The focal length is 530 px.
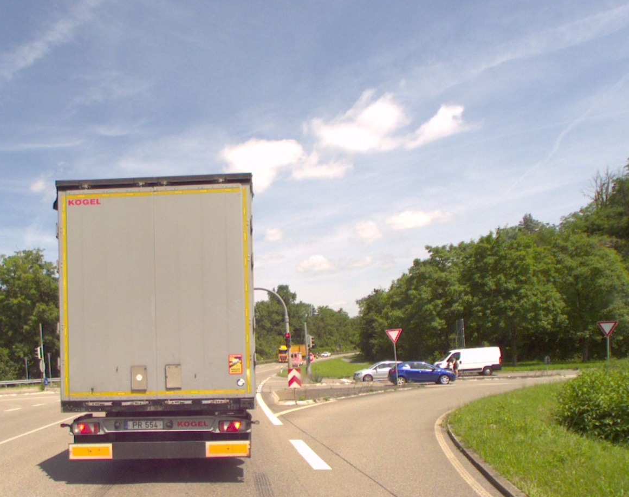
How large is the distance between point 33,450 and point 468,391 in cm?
2037

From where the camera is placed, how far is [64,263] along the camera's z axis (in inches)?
254

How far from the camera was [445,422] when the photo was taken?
41.9 feet

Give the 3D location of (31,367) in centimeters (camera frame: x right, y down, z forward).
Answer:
(-2984, 1175, 4955)

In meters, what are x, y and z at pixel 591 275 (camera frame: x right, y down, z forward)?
(23.20, 3.07, 52.96)

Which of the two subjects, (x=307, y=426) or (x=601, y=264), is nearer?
(x=307, y=426)

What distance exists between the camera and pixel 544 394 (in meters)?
20.1

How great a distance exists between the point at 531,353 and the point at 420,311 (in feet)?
88.7

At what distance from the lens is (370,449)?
920cm

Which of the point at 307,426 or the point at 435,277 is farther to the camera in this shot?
the point at 435,277

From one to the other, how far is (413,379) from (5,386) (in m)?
41.1

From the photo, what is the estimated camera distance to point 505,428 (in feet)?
33.4

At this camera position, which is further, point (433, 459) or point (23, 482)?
point (433, 459)

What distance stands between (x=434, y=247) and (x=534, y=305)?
1093cm

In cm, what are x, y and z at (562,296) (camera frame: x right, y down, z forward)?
(2037, 466, 5108)

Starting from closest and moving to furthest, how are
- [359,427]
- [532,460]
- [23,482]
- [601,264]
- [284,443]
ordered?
1. [23,482]
2. [532,460]
3. [284,443]
4. [359,427]
5. [601,264]

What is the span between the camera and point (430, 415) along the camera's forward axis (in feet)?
50.1

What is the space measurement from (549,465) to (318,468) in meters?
2.84

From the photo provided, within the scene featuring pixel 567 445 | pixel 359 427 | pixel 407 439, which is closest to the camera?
pixel 567 445

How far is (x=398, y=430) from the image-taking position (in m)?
11.9

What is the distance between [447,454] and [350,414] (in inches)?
279

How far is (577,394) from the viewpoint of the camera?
11.9 m

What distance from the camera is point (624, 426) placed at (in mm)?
9946
